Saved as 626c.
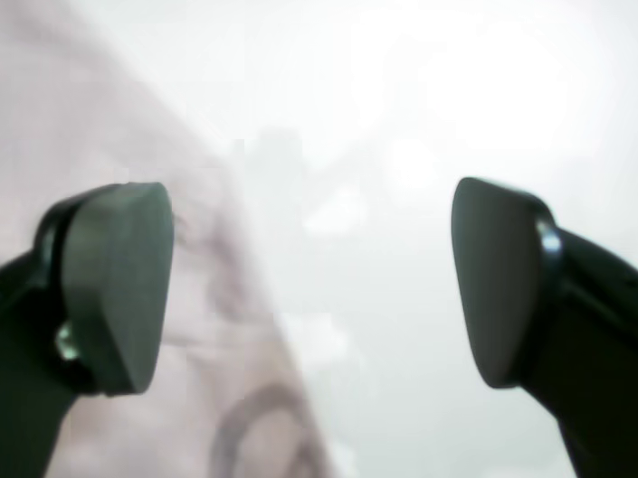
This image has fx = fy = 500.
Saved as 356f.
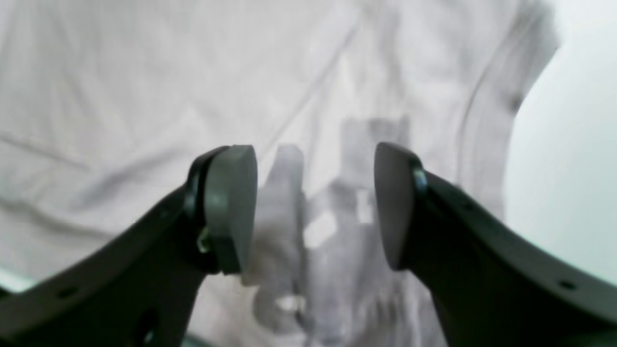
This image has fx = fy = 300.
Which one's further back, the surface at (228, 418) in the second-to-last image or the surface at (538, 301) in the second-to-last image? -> the surface at (228, 418) in the second-to-last image
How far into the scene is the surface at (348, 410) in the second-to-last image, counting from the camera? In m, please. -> ~0.205 m
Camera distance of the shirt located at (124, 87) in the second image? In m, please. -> ~0.174 m
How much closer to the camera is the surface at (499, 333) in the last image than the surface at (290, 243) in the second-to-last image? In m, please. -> 0.149 m
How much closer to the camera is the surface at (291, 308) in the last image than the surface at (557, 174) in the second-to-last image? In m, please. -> 0.042 m
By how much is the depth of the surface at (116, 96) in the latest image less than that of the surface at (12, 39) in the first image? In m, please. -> 0.035 m
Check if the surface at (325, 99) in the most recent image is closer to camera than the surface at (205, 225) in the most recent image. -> no
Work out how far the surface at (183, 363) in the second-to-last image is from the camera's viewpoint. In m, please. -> ~0.205 m
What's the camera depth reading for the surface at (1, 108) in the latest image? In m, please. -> ~0.171 m
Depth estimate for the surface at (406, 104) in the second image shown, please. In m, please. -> ~0.176 m
